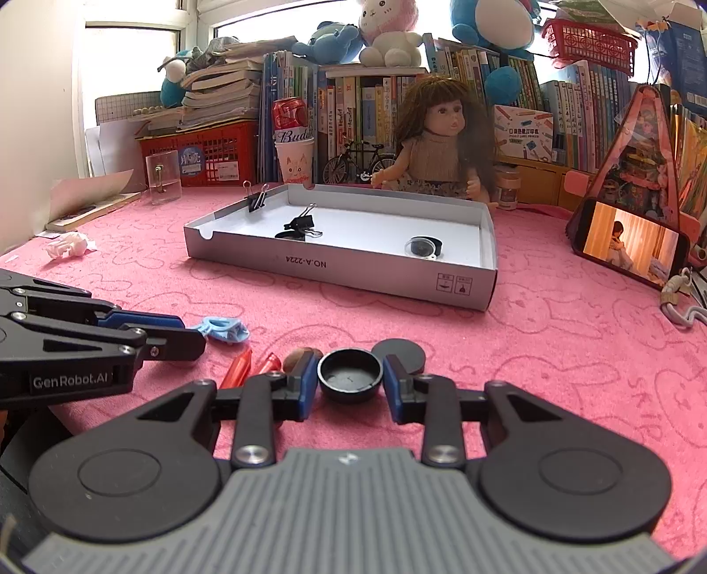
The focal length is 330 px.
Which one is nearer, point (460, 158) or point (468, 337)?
point (468, 337)

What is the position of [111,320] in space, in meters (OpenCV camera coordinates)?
(-0.144, 0.024, 0.160)

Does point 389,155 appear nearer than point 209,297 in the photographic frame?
No

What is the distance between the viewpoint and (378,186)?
52.7 centimetres

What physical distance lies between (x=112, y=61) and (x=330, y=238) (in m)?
0.882

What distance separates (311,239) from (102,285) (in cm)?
24.4

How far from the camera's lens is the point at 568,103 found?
45.3 centimetres

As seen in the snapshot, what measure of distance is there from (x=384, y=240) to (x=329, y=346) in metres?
0.193

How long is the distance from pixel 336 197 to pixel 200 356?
0.351m

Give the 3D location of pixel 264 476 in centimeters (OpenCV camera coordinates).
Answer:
(-1.5, 3.5, 5.0)

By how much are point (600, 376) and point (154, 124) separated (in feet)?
3.329

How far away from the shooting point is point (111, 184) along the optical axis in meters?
0.593

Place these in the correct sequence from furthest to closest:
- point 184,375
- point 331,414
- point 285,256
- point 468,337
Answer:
point 285,256 → point 468,337 → point 184,375 → point 331,414

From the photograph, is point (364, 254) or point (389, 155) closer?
point (364, 254)

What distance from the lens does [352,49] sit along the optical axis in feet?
2.045

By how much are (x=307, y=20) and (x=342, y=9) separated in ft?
0.351

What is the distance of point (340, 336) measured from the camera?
0.222 meters

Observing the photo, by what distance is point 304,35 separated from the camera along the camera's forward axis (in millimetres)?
733

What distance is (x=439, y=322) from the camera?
0.769 ft

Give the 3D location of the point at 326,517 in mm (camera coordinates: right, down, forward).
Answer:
(-4, 36, 41)

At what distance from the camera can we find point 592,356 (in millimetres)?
188

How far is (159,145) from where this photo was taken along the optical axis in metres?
0.723

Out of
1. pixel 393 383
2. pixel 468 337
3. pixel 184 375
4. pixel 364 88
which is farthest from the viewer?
pixel 364 88
